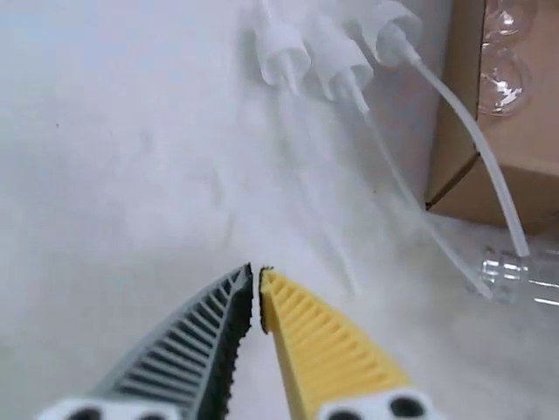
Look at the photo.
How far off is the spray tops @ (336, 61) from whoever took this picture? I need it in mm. 197 millimeters.
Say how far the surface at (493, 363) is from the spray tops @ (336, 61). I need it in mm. 151 millimeters.
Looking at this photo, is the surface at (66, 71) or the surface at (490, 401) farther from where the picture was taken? The surface at (66, 71).
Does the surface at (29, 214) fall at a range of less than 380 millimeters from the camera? Yep.
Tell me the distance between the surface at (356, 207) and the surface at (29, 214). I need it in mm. 150 millimeters.
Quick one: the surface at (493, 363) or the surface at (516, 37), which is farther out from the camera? The surface at (516, 37).
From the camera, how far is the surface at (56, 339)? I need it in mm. 161 millimeters.
